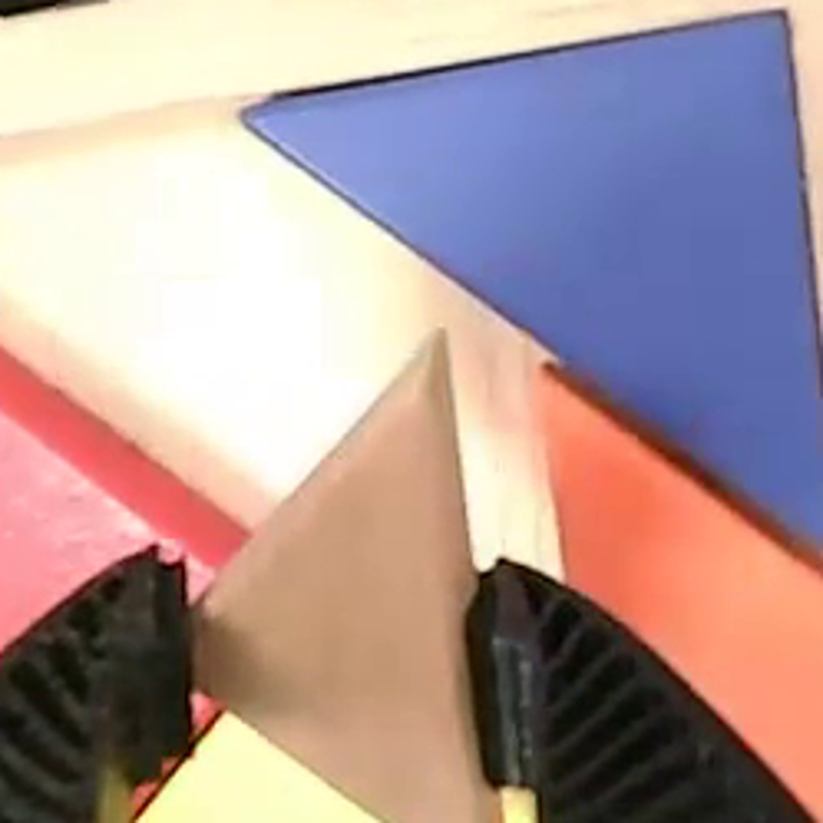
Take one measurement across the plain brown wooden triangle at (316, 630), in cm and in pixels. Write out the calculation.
True size ≈ 2.2 cm
Endpoints: (193, 642), (463, 616)
Apparent size = √((463 − 193)² + (642 − 616)²) = 271 px
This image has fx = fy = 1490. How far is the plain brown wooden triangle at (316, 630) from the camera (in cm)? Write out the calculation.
Distance from the camera = focal length × true size / apparent size = 1490 × 2.2 / 271 = 12.1 cm
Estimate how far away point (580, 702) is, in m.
0.112
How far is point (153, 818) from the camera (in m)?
0.162
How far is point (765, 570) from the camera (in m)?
0.143
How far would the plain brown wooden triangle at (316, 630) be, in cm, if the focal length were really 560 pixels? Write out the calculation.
Distance from the camera = focal length × true size / apparent size = 560 × 2.2 / 271 = 4.5 cm
